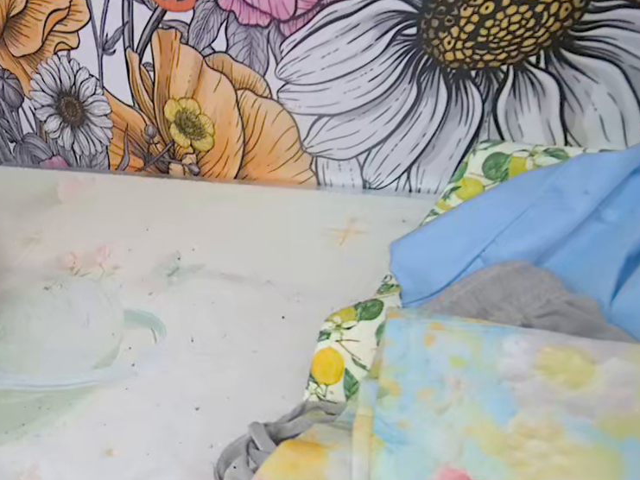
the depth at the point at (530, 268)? 36.8 cm.
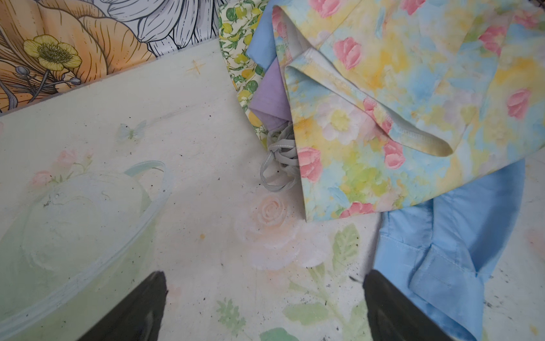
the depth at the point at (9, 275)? 24.5 cm.
